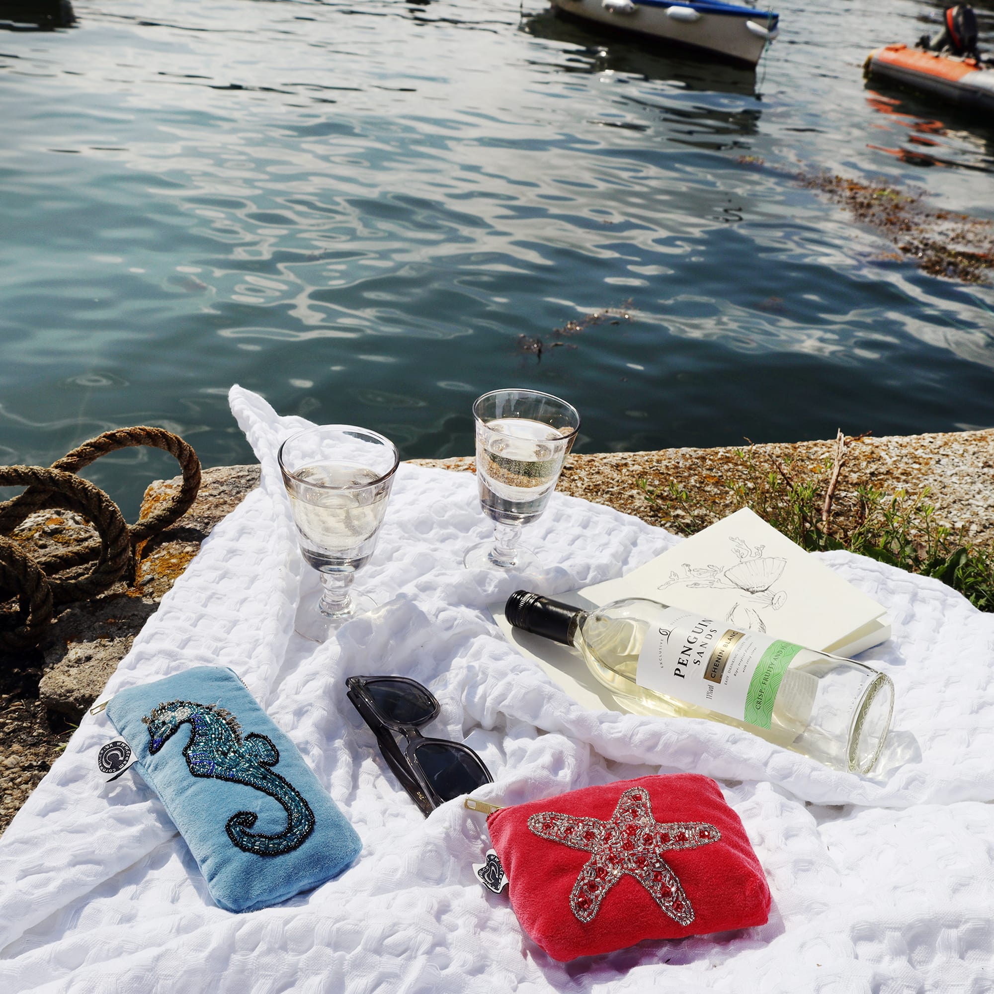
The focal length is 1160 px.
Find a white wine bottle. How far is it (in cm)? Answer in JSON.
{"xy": [722, 674], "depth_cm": 81.3}
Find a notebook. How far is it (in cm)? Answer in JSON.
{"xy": [725, 591], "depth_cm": 98.2}
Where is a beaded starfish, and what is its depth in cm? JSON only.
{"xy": [625, 853], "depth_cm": 68.8}
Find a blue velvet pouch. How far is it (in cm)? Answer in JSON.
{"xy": [232, 787], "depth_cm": 72.6}
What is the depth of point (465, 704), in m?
0.856
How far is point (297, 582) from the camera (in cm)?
91.3
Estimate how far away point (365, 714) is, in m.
0.827
